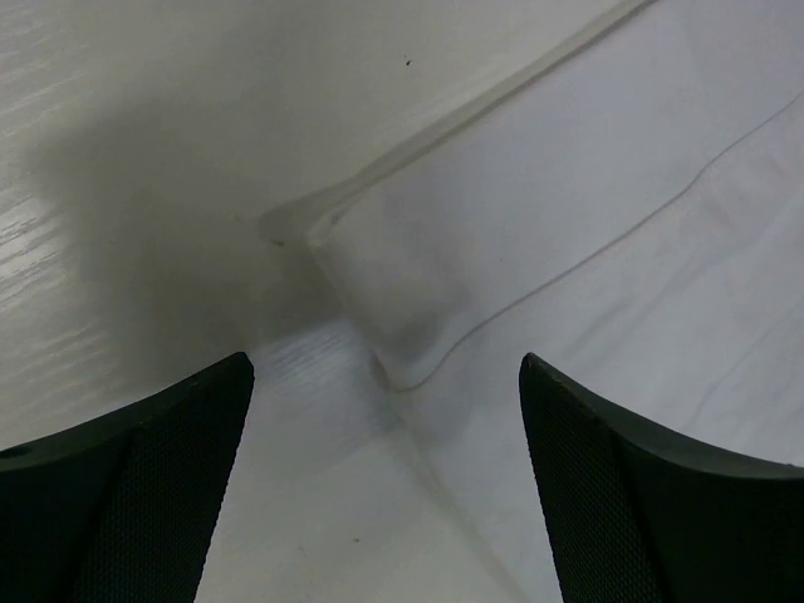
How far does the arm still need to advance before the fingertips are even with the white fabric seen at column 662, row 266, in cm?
approximately 6.5 cm
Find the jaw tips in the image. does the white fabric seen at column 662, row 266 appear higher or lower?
higher
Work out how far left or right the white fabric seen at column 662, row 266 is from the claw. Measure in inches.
4.6 in to the right
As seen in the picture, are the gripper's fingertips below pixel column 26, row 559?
no
